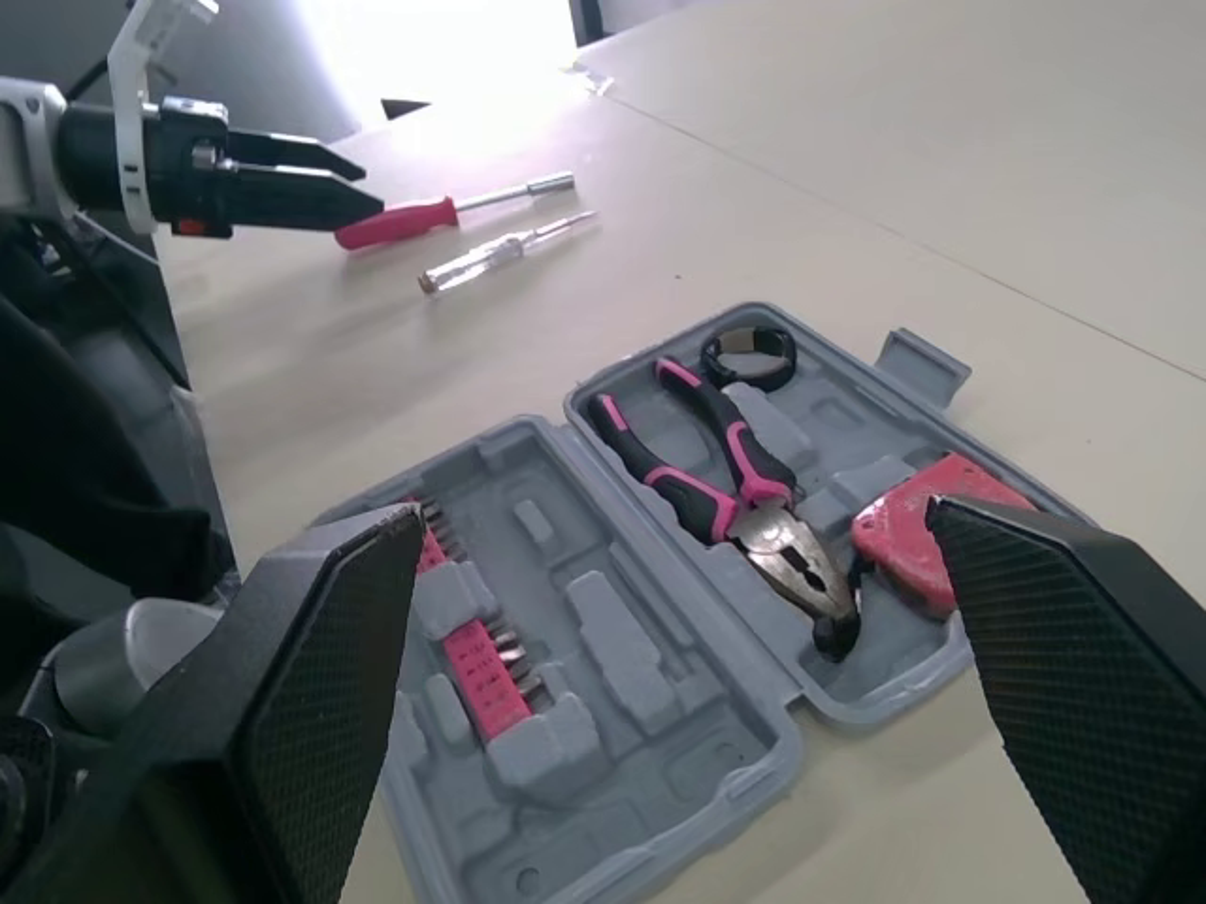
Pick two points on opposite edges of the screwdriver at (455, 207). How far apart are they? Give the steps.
True size ≈ 17.5 cm
Endpoints: (338, 241), (572, 174)
Size in the image = √((572 − 338)² + (241 − 174)²) = 243 px
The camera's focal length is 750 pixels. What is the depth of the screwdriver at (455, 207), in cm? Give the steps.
Depth = focal length × true size / size in the image = 750 × 17.5 / 243 = 54.0 cm
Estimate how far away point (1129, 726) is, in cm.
6.5
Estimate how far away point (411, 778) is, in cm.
24.0
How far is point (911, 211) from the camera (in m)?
0.46
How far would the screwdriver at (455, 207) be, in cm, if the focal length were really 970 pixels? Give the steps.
Depth = focal length × true size / size in the image = 970 × 17.5 / 243 = 69.9 cm
